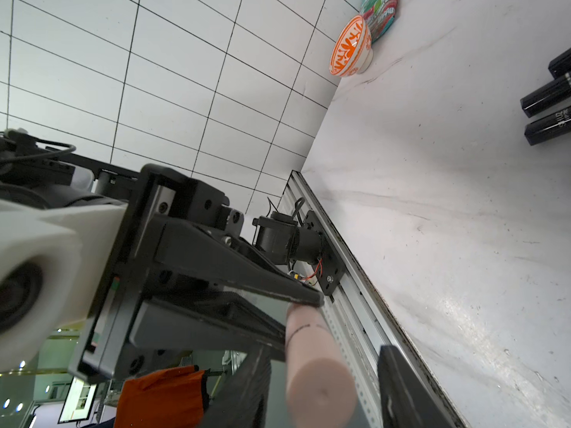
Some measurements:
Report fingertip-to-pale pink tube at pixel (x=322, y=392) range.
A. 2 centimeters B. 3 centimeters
B.
